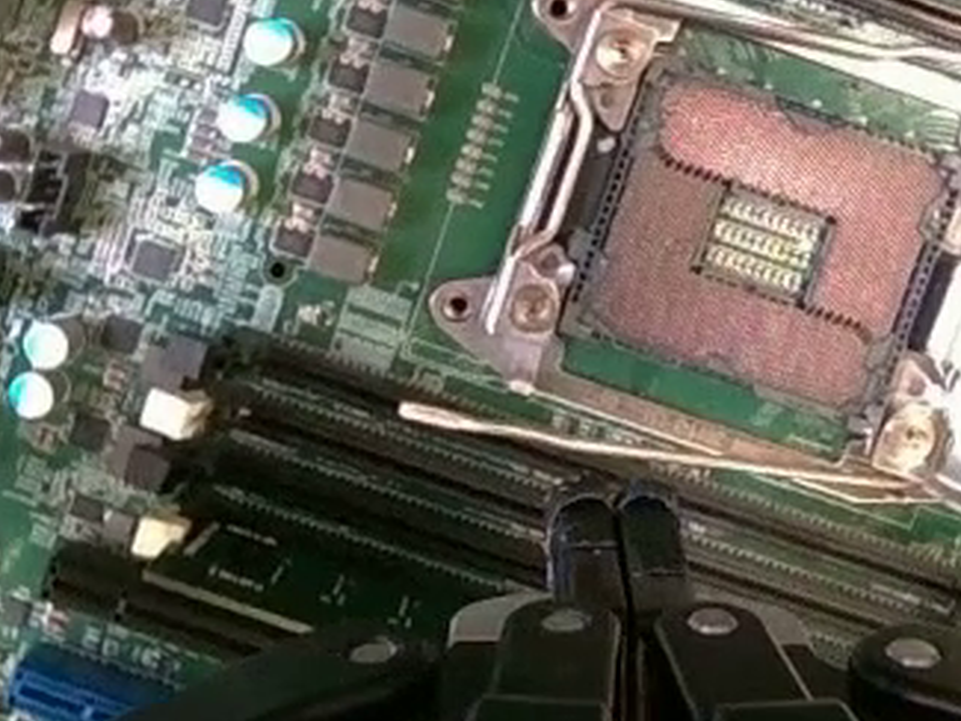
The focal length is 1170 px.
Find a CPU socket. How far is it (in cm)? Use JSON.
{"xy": [770, 229], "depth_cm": 20.6}
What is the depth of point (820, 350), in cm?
20.6
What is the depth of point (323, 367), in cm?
20.3
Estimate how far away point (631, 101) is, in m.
0.20
